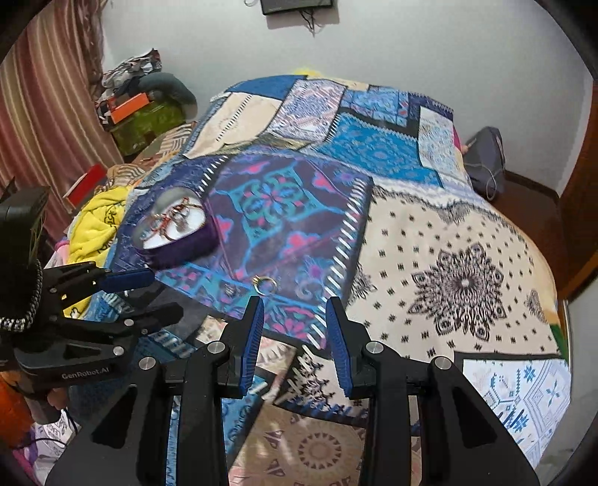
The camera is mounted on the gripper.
far object the spot at pixel <373, 114> vs the spot at pixel <277, 187> = spot at pixel <373, 114>
farther from viewpoint the spot at pixel <380, 295> vs the spot at pixel <230, 410> = spot at pixel <380, 295>
d(the spot at pixel <242, 85>, the spot at pixel <219, 117>) (inches) = 8
closer: the spot at pixel <242, 85> or the spot at pixel <457, 246> = spot at pixel <457, 246>
